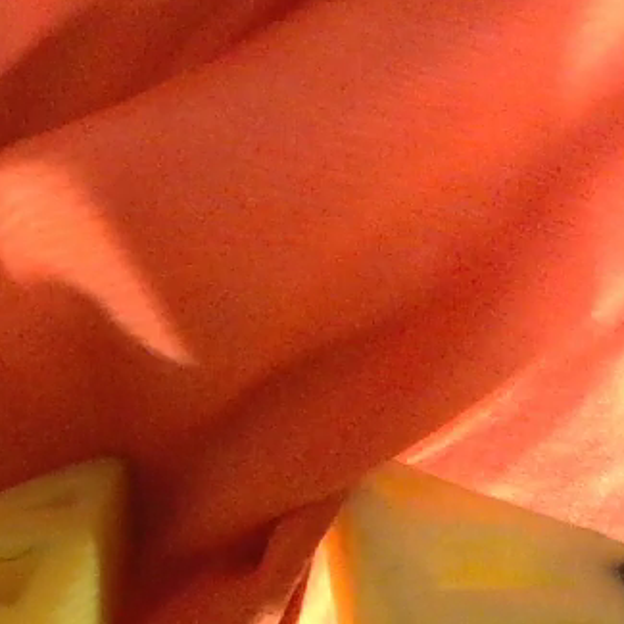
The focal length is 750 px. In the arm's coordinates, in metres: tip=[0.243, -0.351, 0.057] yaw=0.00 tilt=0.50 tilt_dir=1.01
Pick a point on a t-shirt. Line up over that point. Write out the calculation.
T-shirt: pixel (227, 237)
Going straight down, the gripper lands at: (228, 491)
Error right in the image ≈ 0.000 m
Error up in the image ≈ 0.032 m
Image right, in the arm's axes = (cos(yaw), sin(yaw)) = (cos(0.00), sin(0.00)) = (1.000, 0.000)
Image up, in the arm's axes = (-sin(yaw), cos(yaw)) = (0.000, 1.000)
Move = error right * image right + error up * image up = 0.000 * (1.000, 0.000) + 0.032 * (0.000, 1.000) = (0.000, 0.032) m
New position = tip + move = (0.243, -0.351) + (0.000, 0.032) = (0.243, -0.319) m
Distance to move = sqrt(0.000^2 + 0.032^2) = 0.032 m
Lined up to begin with (within 0.02 m)? 0.032 >= 0.02, so no
